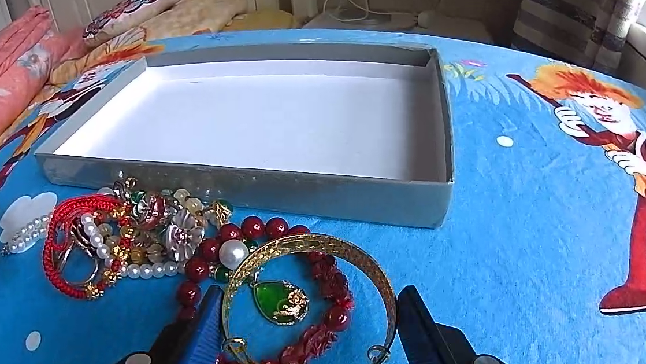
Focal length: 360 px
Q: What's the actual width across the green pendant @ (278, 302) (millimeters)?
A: 24 millimeters
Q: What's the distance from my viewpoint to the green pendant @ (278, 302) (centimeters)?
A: 14.9 centimeters
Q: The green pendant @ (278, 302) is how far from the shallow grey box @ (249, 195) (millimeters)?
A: 62 millimeters
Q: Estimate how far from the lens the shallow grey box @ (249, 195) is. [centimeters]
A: 18.6 centimeters
